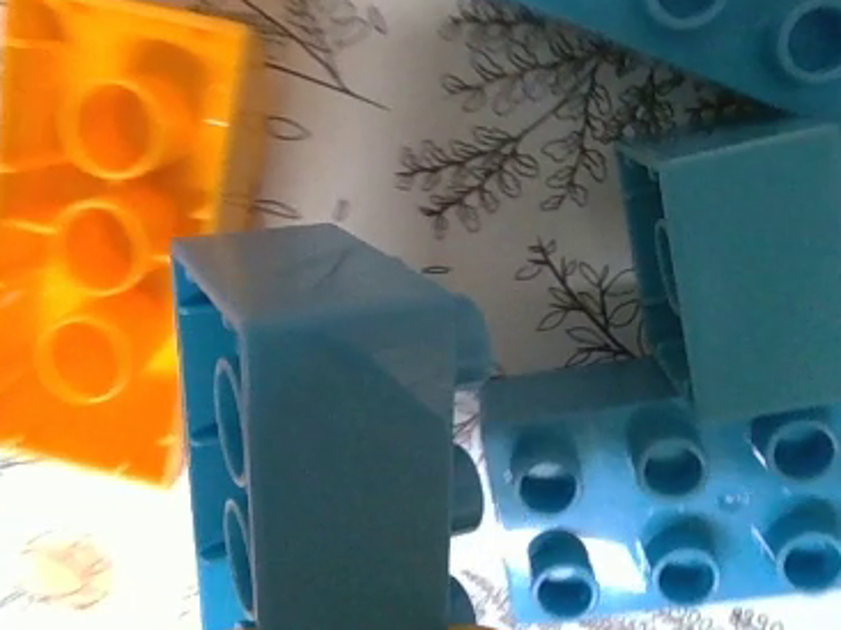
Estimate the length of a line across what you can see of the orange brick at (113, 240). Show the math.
Physical size ≈ 6.3 cm
Endpoints: (86, 468), (142, 3)
Apparent size = √((142 - 86)² + (468 - 3)²) = 468 px
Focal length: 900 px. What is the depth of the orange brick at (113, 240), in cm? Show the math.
Distance = focal length · physical size / apparent size = 900 · 6.3 / 468 = 12.1 cm
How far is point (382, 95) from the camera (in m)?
0.129
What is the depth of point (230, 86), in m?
0.110
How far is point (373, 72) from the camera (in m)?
0.129
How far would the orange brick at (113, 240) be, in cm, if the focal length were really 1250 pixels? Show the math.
Distance = focal length · physical size / apparent size = 1250 · 6.3 / 468 = 16.8 cm
